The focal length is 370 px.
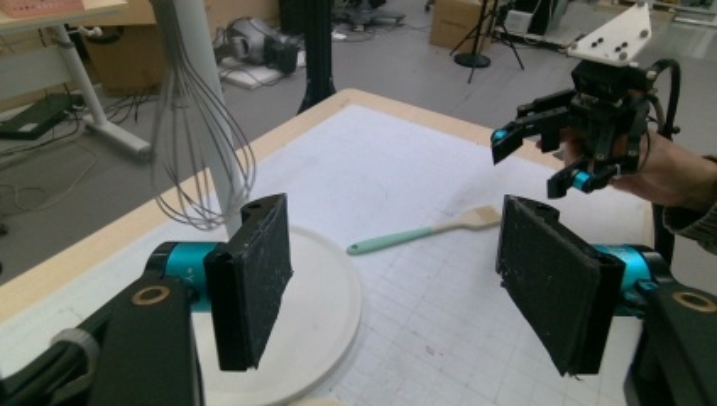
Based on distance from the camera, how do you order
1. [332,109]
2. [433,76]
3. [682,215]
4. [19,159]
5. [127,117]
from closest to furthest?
[682,215], [332,109], [19,159], [127,117], [433,76]

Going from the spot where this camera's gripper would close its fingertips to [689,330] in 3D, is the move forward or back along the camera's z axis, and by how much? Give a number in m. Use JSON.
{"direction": "back", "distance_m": 0.057}

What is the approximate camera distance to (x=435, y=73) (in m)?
2.54

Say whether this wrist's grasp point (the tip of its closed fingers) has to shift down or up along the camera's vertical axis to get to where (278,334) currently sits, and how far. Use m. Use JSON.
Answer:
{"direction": "down", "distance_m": 0.112}

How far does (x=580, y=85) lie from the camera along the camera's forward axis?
339 mm

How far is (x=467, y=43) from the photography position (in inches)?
111.88

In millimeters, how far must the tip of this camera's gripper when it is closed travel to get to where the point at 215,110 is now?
159

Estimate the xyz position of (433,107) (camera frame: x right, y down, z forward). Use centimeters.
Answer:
(44.3, -54.5, 212.9)

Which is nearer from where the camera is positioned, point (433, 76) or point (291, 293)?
point (291, 293)

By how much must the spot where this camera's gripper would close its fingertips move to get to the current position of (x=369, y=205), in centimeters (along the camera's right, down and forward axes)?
(0.5, -0.1, 37.1)

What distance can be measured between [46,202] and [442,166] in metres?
1.57

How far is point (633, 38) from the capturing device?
0.30 m

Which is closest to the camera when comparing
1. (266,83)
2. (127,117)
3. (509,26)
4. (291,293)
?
(291,293)

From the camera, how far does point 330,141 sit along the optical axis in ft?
1.99

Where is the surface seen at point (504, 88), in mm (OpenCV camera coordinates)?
(960, -733, 2379)

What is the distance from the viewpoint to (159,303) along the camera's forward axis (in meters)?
0.06

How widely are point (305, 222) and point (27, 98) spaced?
2.29m

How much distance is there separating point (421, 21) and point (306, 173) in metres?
3.58

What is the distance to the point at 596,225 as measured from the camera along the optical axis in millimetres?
470

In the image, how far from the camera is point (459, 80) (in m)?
2.46

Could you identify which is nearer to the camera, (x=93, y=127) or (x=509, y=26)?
(x=93, y=127)

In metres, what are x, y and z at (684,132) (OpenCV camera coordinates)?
(1.790, -0.375, 1.991)

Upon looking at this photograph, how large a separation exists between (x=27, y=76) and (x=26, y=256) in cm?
77.8

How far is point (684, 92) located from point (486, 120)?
61.02 inches

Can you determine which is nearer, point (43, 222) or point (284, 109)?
point (43, 222)

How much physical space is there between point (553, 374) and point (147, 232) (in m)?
0.45

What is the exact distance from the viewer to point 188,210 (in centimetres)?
47.0
